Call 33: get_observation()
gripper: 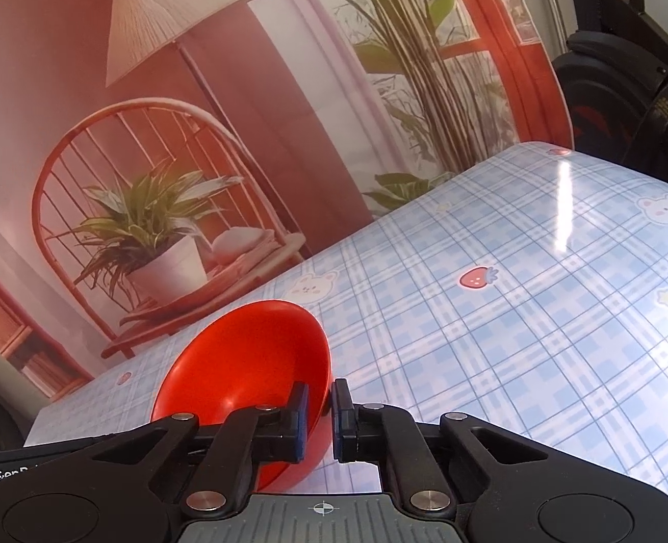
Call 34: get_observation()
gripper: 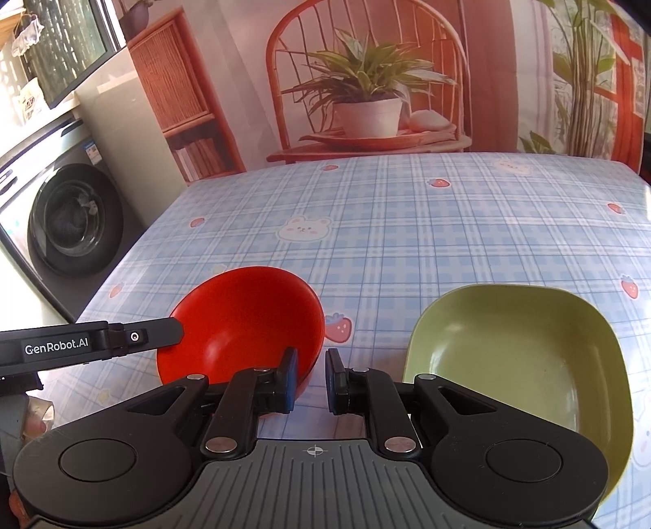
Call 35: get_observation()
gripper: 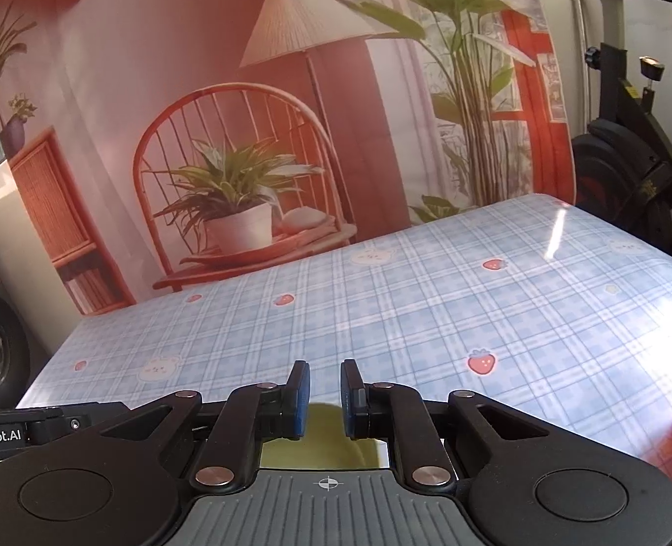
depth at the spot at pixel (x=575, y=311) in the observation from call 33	0.212 meters
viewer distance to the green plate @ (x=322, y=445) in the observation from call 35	0.218 meters
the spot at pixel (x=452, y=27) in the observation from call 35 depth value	0.554 meters
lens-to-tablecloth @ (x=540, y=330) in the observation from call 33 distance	0.217 meters
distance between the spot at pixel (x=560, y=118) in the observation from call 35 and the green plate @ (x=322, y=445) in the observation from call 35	0.766 meters
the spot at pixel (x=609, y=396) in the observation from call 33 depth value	0.159 meters
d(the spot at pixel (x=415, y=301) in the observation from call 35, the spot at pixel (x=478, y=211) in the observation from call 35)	0.259 meters
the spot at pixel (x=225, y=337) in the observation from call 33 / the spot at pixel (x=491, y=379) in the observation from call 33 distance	0.157 meters
